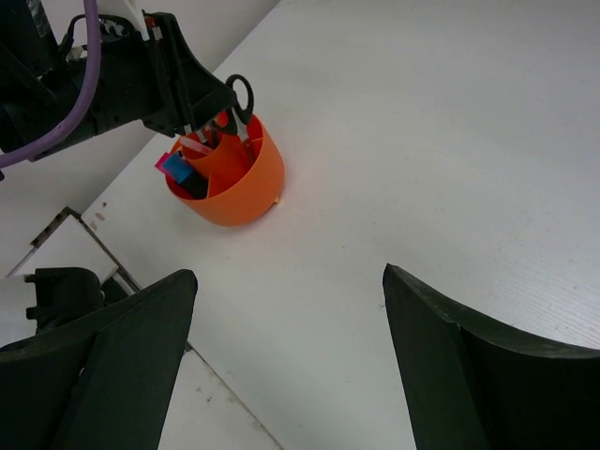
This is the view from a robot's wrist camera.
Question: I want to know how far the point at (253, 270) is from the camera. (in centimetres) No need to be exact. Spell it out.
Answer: forty-nine centimetres

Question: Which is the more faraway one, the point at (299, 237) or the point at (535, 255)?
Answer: the point at (299, 237)

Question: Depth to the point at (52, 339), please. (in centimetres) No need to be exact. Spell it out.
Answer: eight centimetres

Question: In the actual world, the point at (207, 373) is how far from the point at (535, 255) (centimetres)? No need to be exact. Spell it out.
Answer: thirty-nine centimetres

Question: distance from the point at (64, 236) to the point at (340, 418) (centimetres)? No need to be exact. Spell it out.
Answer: fifty-seven centimetres

